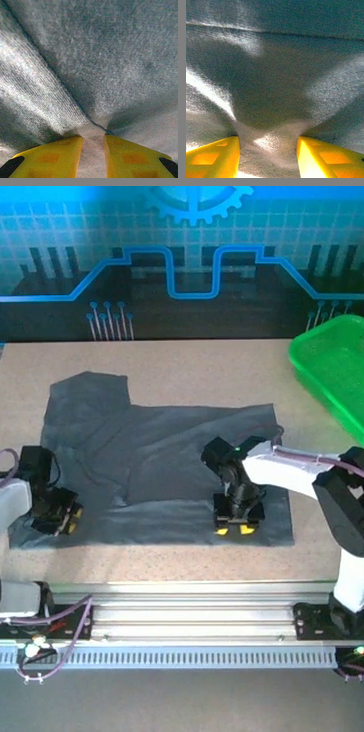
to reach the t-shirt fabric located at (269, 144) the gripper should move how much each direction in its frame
0.1 cm to the right, 0.4 cm down, 0.3 cm forward

